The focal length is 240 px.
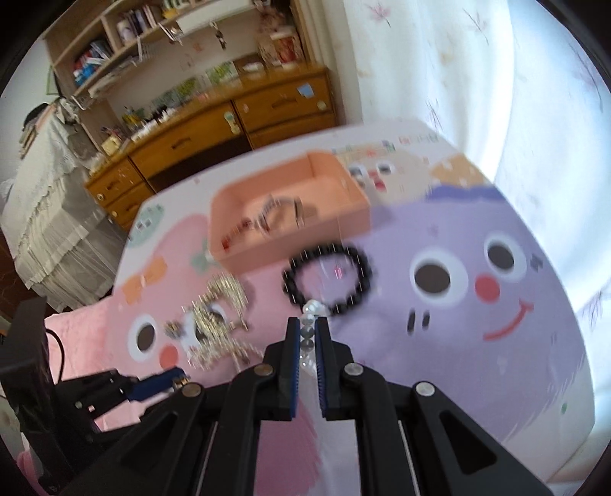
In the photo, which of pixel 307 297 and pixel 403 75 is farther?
pixel 403 75

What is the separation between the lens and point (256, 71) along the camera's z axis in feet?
2.74

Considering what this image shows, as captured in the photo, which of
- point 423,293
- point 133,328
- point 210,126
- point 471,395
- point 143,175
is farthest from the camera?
point 143,175

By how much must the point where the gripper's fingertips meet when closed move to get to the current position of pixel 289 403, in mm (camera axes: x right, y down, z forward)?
(-6, 7, -66)

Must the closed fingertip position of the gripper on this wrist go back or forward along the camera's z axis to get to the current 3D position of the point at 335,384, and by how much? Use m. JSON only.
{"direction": "back", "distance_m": 0.060}

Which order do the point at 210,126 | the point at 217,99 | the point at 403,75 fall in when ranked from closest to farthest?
the point at 403,75 < the point at 217,99 < the point at 210,126

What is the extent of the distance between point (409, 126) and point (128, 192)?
1115 millimetres

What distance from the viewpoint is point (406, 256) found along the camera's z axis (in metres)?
0.23

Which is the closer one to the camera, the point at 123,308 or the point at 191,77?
the point at 123,308

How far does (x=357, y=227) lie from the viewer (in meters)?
0.25

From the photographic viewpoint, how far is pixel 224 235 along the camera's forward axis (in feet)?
0.94

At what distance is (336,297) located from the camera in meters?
0.23

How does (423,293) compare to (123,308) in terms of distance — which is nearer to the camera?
(423,293)

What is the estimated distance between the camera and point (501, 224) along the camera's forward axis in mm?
222

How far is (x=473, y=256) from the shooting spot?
8.38 inches

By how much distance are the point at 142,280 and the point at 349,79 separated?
2.228 ft

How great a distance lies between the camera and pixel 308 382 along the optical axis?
189mm

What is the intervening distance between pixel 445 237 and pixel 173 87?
144.4cm

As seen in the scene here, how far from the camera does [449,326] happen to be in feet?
0.60

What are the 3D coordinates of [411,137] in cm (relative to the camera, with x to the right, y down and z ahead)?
(19.3, -23.0, 35.4)

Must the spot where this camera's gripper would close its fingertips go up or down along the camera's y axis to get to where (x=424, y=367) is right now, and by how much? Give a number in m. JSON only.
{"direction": "down", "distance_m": 0.055}

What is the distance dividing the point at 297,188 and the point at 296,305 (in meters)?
0.18

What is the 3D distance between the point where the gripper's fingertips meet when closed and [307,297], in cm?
10.5

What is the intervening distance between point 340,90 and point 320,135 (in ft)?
1.34

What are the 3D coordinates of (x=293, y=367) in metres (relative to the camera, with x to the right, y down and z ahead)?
(-0.005, 0.037, 0.078)

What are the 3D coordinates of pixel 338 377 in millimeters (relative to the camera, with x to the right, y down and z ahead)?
(11, 39, 72)
